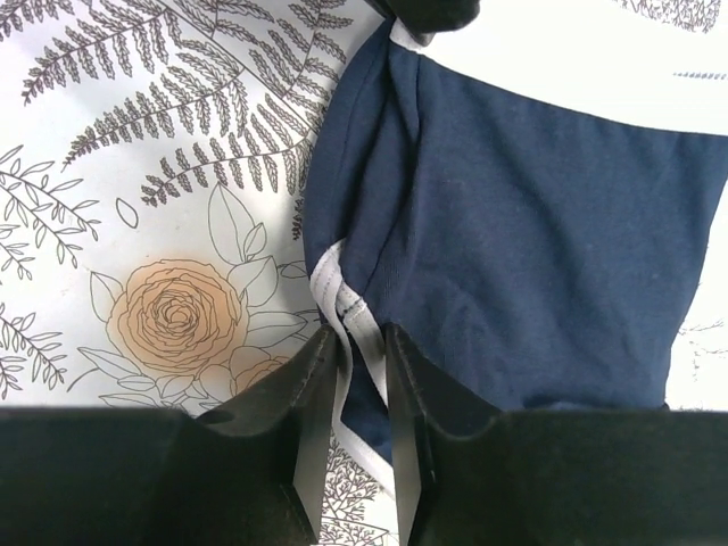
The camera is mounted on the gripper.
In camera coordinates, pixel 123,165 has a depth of 12.8 cm.
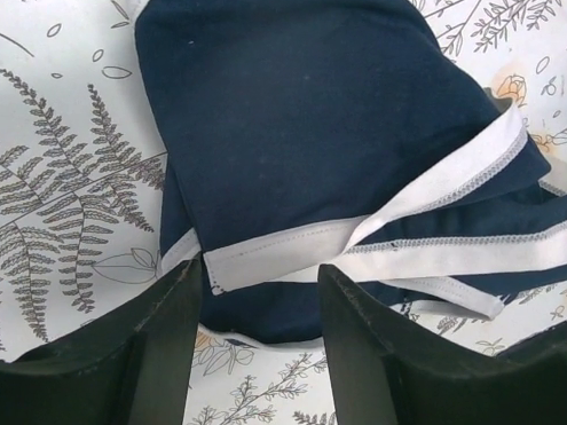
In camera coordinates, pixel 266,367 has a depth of 22.5 cm.
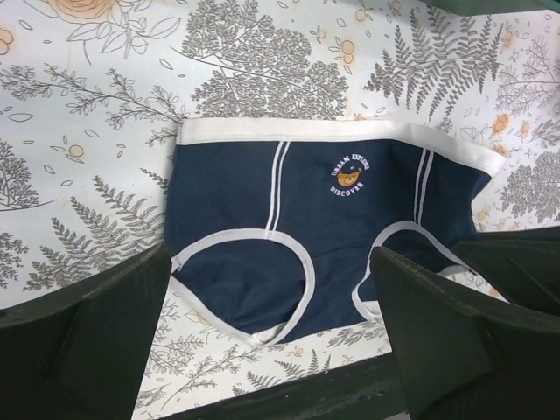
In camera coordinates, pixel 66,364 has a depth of 7.6 cm.
